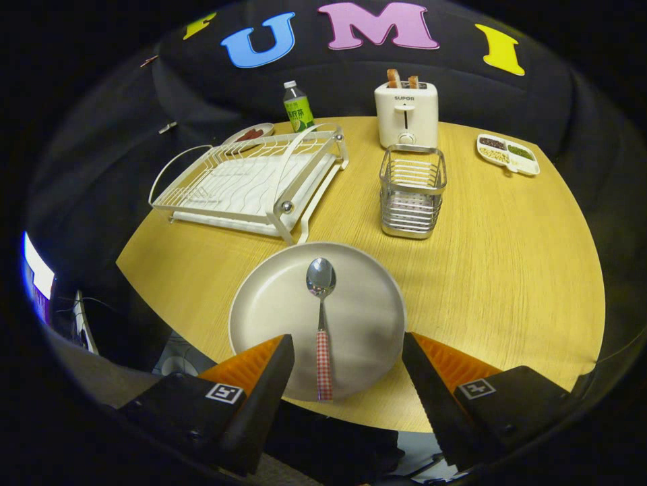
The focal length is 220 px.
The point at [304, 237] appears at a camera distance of 31.4 centimetres.
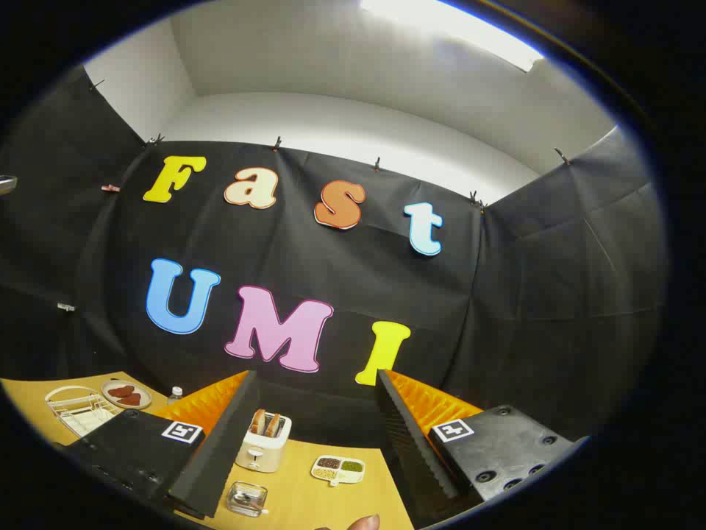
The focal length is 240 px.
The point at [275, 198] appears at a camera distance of 90.9 centimetres.
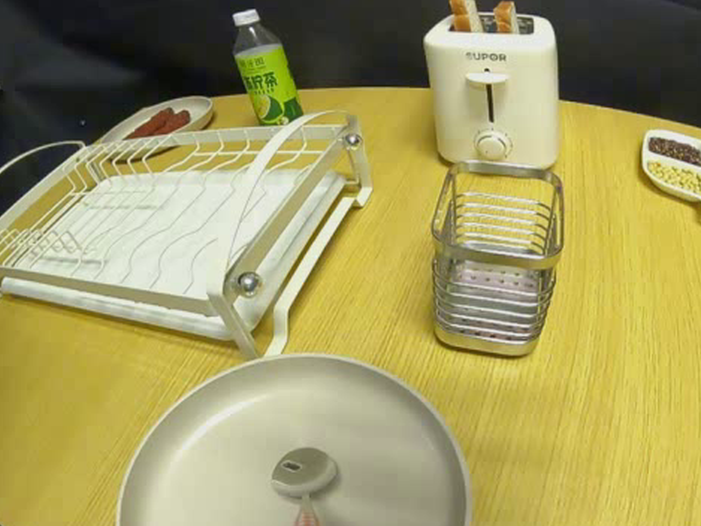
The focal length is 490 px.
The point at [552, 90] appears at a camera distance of 40.7 centimetres.
